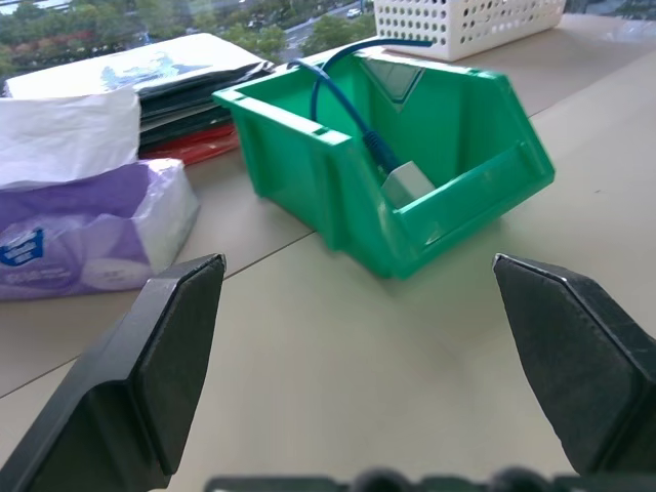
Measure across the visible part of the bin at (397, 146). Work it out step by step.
True span ≈ 16.0 cm
Edge pixels: (275, 200), (514, 95)
Apparent span = √((514 − 275)² + (200 − 95)²) = 261 px
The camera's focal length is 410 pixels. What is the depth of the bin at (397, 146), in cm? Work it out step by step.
Depth = focal length × true span ÷ apparent span = 410 × 16.0 ÷ 261 = 25.1 cm
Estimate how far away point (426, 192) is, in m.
0.23
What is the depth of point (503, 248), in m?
0.22
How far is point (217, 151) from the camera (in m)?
0.35
